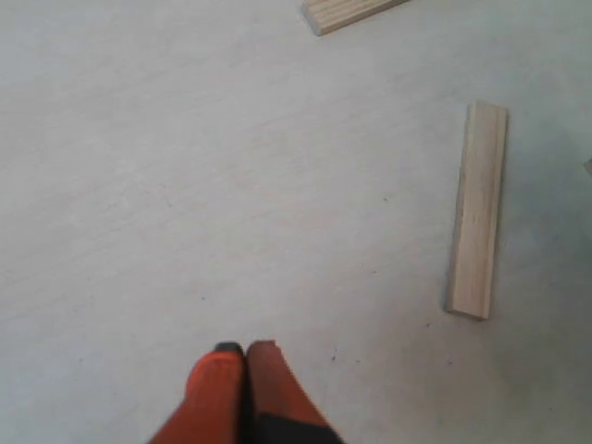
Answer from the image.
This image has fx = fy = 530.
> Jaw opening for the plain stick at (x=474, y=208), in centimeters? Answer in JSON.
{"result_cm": 1.9}
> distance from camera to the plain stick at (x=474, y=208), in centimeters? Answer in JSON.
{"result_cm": 24.5}
